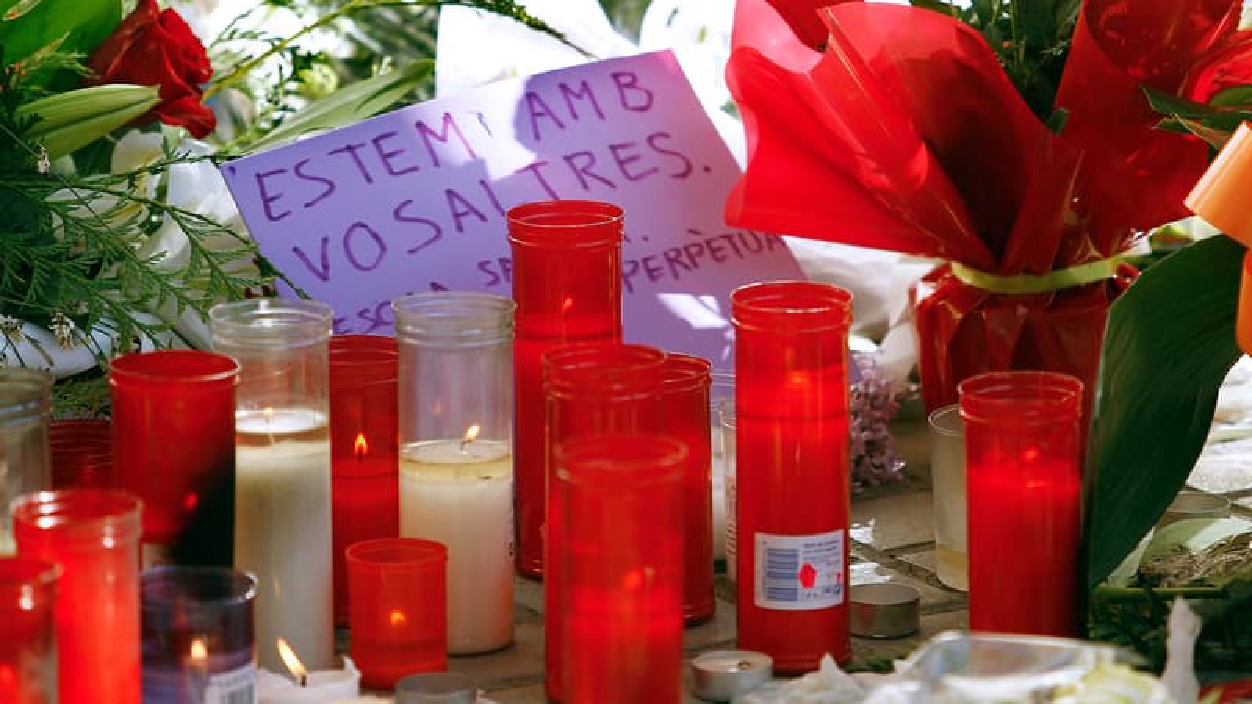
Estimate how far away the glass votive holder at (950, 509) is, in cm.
254.5
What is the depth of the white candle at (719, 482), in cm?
258.1
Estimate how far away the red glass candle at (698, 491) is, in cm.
247.9
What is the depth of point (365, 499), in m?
2.481
